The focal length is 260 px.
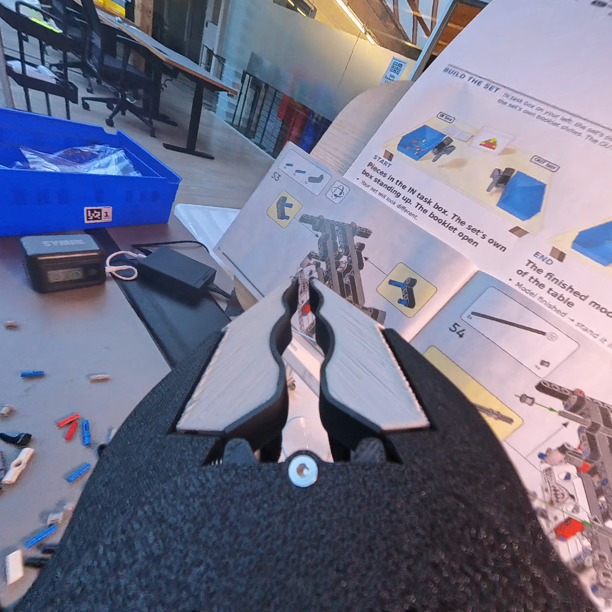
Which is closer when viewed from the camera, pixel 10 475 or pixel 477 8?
pixel 10 475

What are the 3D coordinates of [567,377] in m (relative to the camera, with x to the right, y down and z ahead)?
(0.148, 0.041, 0.146)

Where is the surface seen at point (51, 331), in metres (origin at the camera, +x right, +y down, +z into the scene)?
(-0.296, 0.030, 0.298)

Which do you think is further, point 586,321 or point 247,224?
point 247,224

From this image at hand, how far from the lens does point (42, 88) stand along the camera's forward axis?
1.595 meters

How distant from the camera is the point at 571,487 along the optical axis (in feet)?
0.469

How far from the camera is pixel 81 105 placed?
2622 millimetres

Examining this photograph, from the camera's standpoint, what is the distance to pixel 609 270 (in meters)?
0.147

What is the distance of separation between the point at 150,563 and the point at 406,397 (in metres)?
0.063

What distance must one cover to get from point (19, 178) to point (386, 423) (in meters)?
0.505

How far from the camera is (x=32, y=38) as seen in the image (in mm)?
3463

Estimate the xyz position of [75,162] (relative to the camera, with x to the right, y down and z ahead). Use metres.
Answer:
(-0.426, -0.266, 0.474)

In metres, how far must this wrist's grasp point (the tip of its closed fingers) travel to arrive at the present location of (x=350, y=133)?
0.153

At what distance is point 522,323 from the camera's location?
0.507 ft

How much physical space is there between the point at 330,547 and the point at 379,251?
7.09 inches

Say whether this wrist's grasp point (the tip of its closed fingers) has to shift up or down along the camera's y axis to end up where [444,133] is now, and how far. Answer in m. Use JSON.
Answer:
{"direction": "up", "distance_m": 0.112}

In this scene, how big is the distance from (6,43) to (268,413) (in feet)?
17.342

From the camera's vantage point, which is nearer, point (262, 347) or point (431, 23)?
point (262, 347)

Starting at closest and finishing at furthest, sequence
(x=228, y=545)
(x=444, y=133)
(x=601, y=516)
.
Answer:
(x=228, y=545), (x=601, y=516), (x=444, y=133)

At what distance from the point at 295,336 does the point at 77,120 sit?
11.251 ft

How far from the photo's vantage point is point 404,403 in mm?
70

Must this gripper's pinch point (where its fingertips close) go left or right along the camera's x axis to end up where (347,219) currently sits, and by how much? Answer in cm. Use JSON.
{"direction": "right", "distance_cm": 3.3}

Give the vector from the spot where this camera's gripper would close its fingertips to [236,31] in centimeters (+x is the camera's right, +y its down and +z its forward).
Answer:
(-121.4, -475.1, 430.3)

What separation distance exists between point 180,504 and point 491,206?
22.0cm

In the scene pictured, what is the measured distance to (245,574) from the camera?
40mm

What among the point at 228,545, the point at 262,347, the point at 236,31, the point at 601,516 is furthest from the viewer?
the point at 236,31

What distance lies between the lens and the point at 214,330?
0.398m
